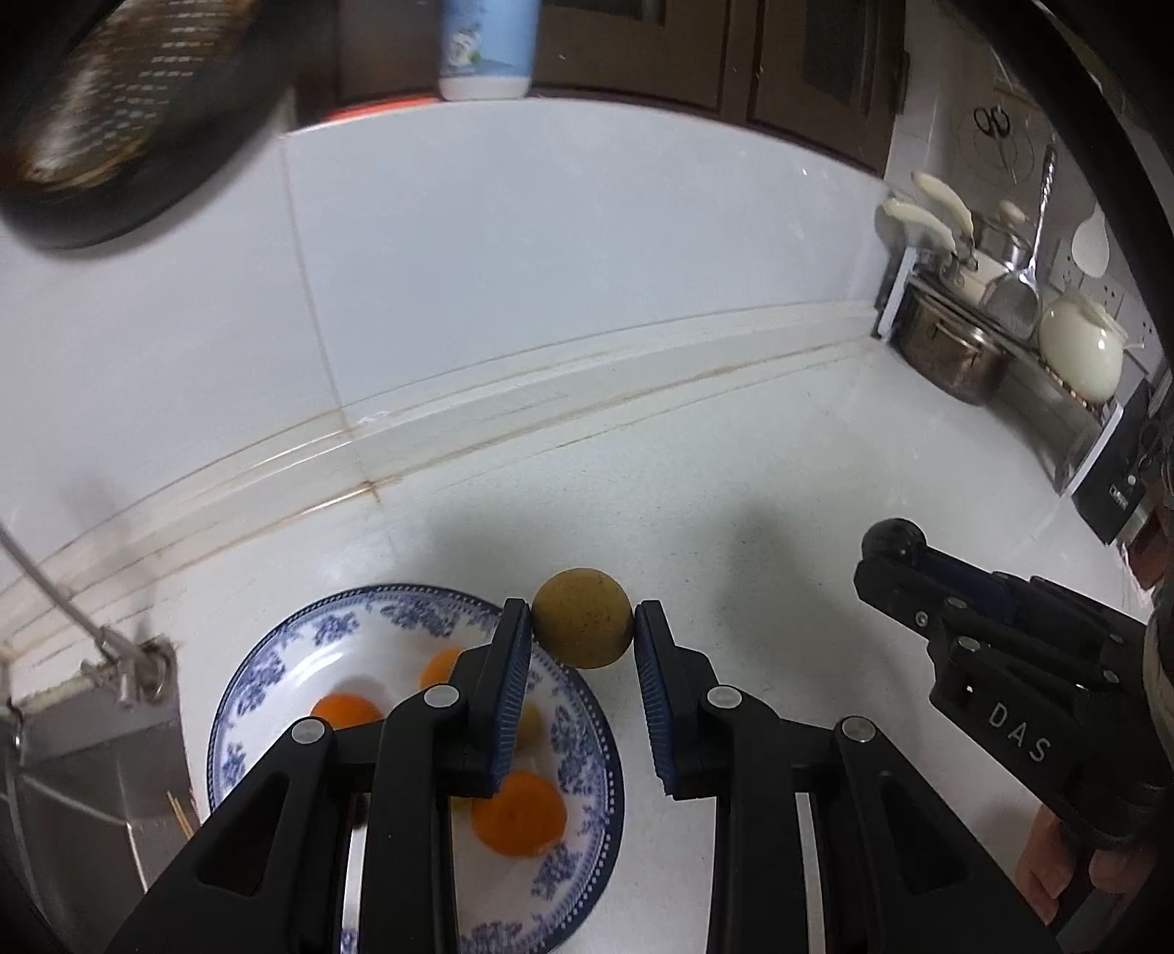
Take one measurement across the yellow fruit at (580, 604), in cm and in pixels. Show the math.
Actual span ≈ 2.9 cm
Edges: (576, 568), (589, 669)
Span in the image = √((589 − 576)² + (669 − 568)²) = 102 px
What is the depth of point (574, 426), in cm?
35.8
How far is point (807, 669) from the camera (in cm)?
22.6
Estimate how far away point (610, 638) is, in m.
0.117
